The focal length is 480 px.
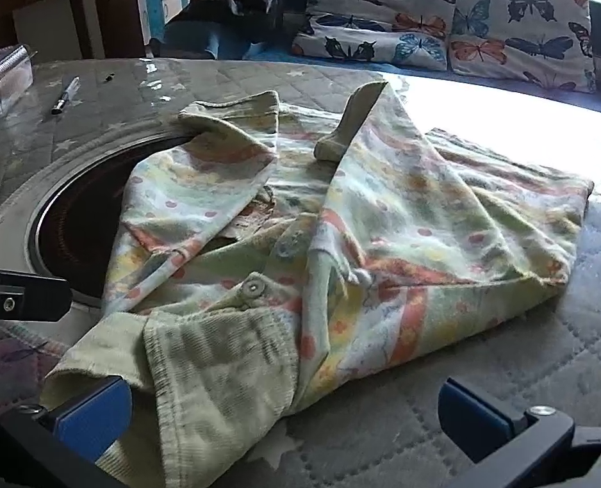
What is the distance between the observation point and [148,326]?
0.731ft

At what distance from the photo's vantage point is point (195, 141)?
0.43m

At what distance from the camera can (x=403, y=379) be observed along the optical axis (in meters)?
0.22

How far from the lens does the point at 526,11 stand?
4.984 ft

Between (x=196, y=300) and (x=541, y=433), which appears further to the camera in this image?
(x=196, y=300)

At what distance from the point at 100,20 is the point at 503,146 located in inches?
107.46

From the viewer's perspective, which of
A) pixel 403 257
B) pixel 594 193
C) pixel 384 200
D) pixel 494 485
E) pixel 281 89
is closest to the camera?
pixel 494 485

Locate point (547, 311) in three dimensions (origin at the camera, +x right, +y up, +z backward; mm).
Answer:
(146, -38, -253)

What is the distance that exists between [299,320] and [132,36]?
2.93 m

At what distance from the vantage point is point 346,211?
26.3cm

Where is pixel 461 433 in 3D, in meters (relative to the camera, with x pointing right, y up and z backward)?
(0.042, -0.049, -0.112)

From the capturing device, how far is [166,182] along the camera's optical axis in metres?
0.36

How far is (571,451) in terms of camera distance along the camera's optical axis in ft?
0.25

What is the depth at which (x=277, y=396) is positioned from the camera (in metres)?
0.18

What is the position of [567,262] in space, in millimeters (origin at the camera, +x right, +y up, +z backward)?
(167, -10, -265)

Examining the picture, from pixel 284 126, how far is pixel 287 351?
0.30 meters

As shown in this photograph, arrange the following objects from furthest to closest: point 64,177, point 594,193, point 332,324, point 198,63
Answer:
1. point 198,63
2. point 64,177
3. point 594,193
4. point 332,324

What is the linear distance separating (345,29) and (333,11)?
0.14m

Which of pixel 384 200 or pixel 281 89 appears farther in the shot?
pixel 281 89

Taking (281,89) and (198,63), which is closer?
(281,89)

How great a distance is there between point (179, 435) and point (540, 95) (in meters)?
1.69

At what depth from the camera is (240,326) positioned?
0.21 m

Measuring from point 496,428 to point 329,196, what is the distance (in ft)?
0.60
